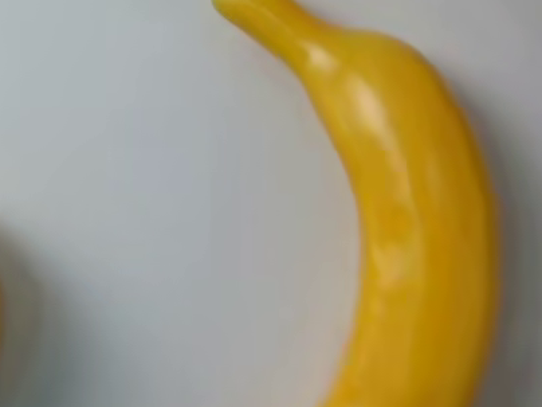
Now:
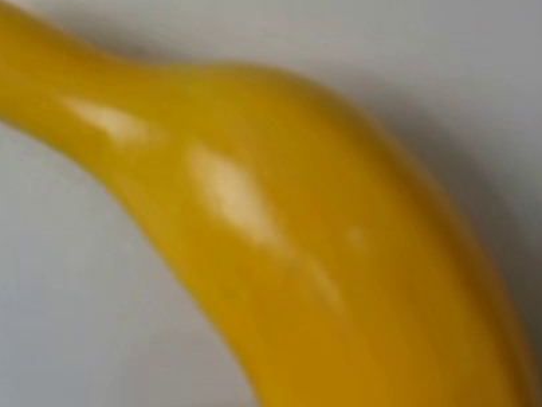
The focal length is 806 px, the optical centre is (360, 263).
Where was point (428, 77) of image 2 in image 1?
[460, 71]
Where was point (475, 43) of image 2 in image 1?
[487, 59]
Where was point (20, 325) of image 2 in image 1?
[220, 157]
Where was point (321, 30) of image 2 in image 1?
[410, 36]
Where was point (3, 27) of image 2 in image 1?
out of view
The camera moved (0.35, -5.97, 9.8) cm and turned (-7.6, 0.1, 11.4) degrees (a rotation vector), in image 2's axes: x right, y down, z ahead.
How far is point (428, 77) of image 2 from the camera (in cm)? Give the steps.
Same point in image 1: (460, 71)
Lens distortion: small
Without the rotation = (460, 71) rotated by (7.6, -0.1, -11.4) degrees = (410, -63)
Disparity in y = -63 − 77 = -140 px
Pixels from centre = -63 − 263 = -326 px
Depth = (focal length × move down − pixels from centre × move ahead) ÷ disparity = (806 × (-5.97) − (-326) × 9.8) ÷ (-140) = (-4811.82 − (-3194.8)) ÷ (-140) = -1617.02 ÷ (-140) = 11.6 cm
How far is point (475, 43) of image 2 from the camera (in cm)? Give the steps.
Same point in image 1: (487, 59)
Lens distortion: small
Without the rotation = (487, 59) rotated by (7.6, -0.1, -11.4) degrees = (436, -81)
Disparity in y = -81 − 43 = -124 px
Pixels from centre = -81 − 263 = -344 px
Depth = (focal length × move down − pixels from centre × move ahead) ÷ disparity = (806 × (-5.97) − (-344) × 9.8) ÷ (-124) = (-4811.82 − (-3371.2)) ÷ (-124) = -1440.62 ÷ (-124) = 11.6 cm
